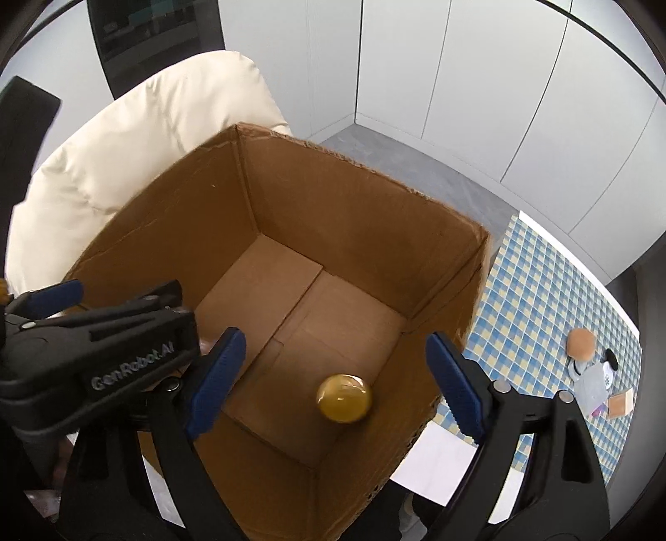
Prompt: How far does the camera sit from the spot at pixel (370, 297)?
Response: From the lens, the spot at pixel (370, 297) is about 38.1 cm away.

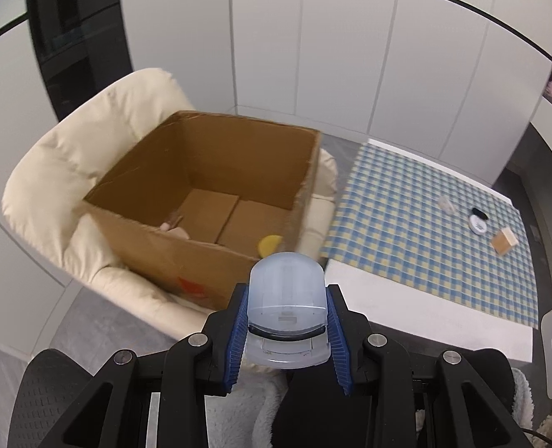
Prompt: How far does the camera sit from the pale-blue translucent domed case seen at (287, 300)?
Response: From the lens, the pale-blue translucent domed case seen at (287, 300) is about 10.9 cm away.

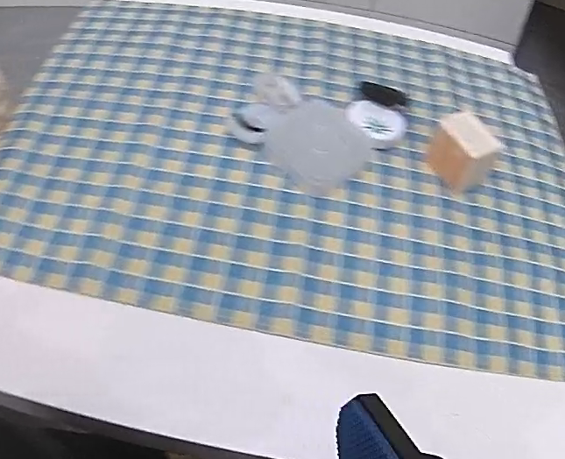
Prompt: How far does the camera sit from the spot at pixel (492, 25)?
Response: From the lens, the spot at pixel (492, 25) is about 135.8 cm away.

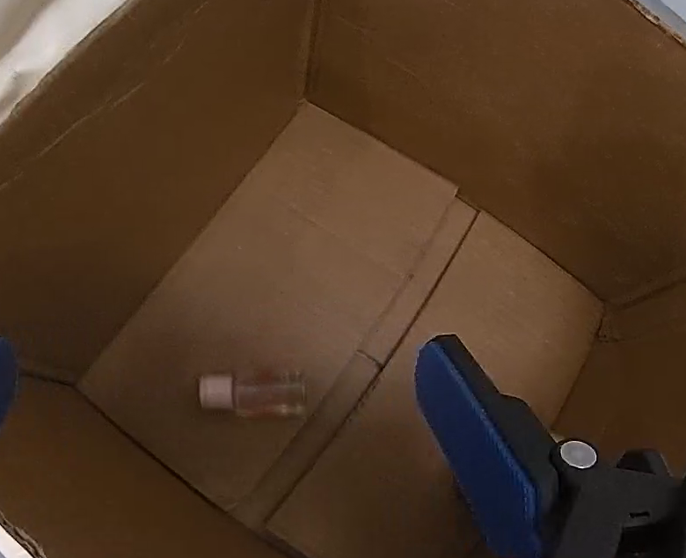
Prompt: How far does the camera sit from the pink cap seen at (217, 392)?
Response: From the lens, the pink cap seen at (217, 392) is about 32.4 cm away.

